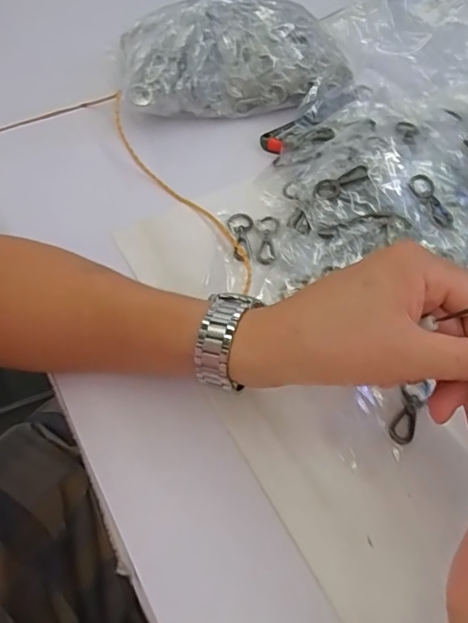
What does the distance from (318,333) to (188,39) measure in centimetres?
35.7

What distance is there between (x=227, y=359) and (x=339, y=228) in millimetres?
173

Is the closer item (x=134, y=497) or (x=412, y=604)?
(x=412, y=604)

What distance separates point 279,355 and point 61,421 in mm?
337

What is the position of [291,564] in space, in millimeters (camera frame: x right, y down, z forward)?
(37, 151, 330)

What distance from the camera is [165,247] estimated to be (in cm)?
42.8

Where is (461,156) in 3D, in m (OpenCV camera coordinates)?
(0.201, -0.138, 0.412)

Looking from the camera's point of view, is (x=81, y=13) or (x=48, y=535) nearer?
(x=48, y=535)

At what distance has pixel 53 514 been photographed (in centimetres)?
47.7

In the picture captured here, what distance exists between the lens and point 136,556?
33.7 centimetres

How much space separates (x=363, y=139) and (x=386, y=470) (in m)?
0.281

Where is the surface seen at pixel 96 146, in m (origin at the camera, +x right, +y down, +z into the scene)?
(-0.140, -0.170, 0.494)

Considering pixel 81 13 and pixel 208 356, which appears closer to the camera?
pixel 208 356

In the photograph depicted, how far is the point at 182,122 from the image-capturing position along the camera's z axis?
1.657 feet

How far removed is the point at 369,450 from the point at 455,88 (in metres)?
0.384

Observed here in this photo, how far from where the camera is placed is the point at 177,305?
1.020ft

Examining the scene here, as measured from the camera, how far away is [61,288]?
32.9cm

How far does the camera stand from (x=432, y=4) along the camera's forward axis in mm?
528

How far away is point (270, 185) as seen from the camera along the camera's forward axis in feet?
1.509

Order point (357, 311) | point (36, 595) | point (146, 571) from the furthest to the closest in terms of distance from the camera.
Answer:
1. point (36, 595)
2. point (146, 571)
3. point (357, 311)

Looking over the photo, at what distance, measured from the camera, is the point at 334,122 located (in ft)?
1.503

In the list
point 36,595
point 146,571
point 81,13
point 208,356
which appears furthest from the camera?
point 81,13

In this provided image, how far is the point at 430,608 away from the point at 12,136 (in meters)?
0.524
